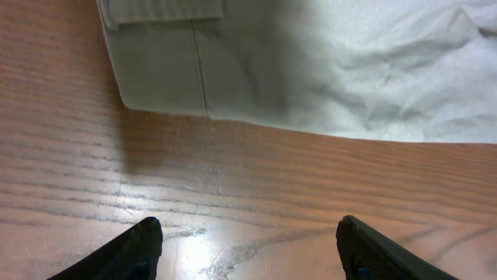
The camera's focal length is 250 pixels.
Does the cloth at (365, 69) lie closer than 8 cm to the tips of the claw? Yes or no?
No.
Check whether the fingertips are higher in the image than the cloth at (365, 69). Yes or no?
No.
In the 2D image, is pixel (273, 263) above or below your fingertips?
Below.
